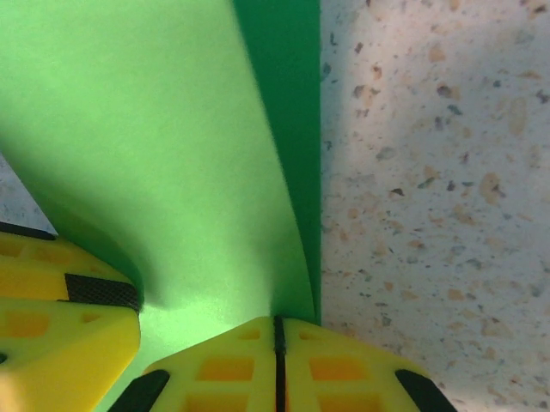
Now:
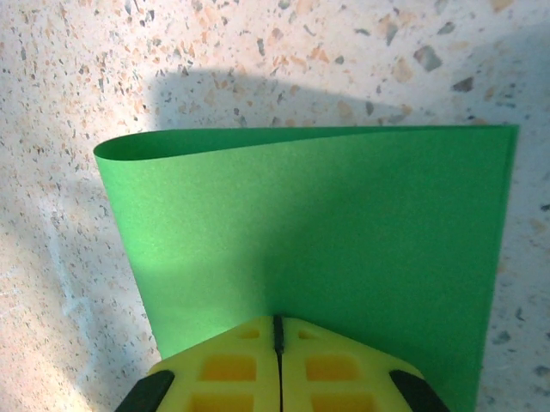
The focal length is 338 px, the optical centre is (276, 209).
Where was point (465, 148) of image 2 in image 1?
out of view
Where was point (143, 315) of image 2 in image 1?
[36, 211]
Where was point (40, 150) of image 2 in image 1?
out of view
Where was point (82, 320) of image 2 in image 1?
out of view
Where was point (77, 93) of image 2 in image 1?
out of view
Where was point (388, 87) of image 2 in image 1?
out of view
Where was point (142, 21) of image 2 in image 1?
out of view
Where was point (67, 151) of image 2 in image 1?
out of view
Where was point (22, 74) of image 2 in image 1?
out of view
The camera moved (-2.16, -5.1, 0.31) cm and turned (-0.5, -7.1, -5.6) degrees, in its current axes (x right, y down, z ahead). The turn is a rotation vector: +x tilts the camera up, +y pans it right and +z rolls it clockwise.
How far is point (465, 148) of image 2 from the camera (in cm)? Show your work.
Same point in image 1: out of view, so can't triangulate
Depth ≈ 5.6 cm
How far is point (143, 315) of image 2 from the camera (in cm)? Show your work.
Same point in image 1: (36, 211)
Lens distortion: small
Corrected for the turn = (36, 211) rotated by (0.5, 7.1, 5.6) degrees = (95, 188)
Parallax in y = 188 - 315 = -127 px
Pixels from centre = 188 - 209 = -21 px
Depth = (focal length × move down - pixels from centre × move ahead) / parallax = (338 × (-5.1) - (-21) × 0.31) / (-127) = (-1723.8 - (-6.51)) / (-127) = -1717.29 / (-127) = 13.5 cm
